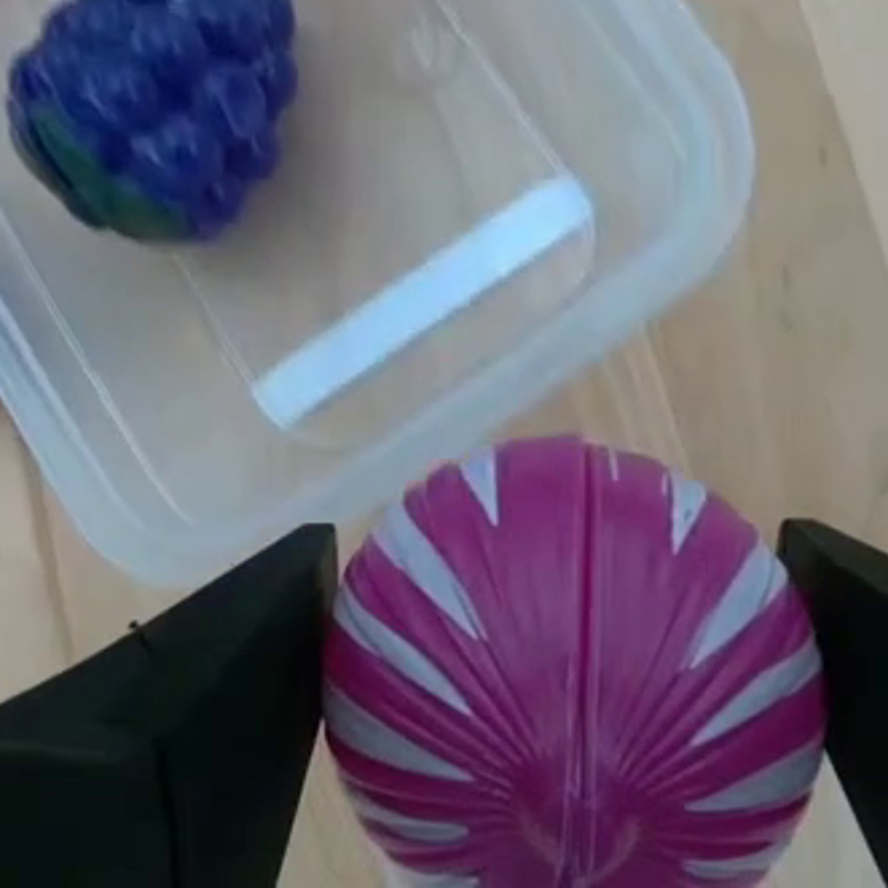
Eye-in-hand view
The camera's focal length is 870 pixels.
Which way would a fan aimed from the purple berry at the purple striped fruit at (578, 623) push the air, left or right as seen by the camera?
right
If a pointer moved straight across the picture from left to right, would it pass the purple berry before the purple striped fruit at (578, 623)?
yes
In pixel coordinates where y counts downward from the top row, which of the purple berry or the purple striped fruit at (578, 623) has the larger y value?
the purple striped fruit
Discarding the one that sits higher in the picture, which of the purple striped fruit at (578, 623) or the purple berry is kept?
the purple striped fruit
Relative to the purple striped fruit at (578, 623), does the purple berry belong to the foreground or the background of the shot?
the background
